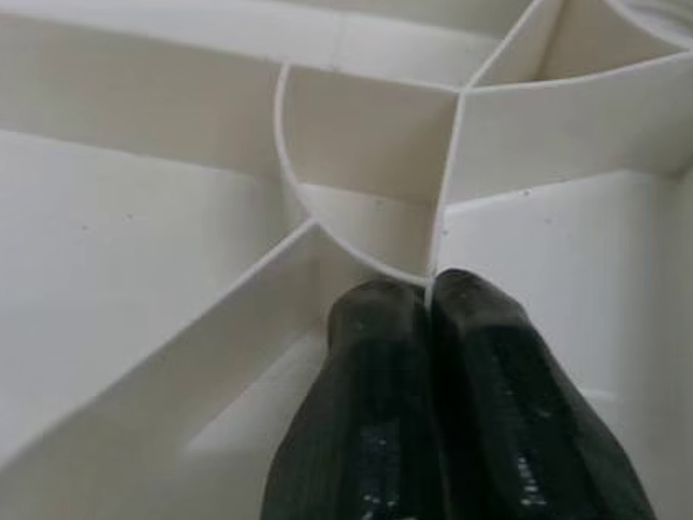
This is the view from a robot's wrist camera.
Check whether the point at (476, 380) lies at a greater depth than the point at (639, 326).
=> no
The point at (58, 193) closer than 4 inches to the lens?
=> no
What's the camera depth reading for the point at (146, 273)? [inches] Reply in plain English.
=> Looking through the camera, the point at (146, 273) is about 5 inches away.
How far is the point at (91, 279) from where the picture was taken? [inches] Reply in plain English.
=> From where the picture was taken, the point at (91, 279) is about 5 inches away.
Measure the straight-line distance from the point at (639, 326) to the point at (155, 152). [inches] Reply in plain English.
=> The point at (639, 326) and the point at (155, 152) sit about 4 inches from each other.
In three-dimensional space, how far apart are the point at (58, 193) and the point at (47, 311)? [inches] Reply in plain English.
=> Straight-line distance, the point at (58, 193) to the point at (47, 311): 1 inch.
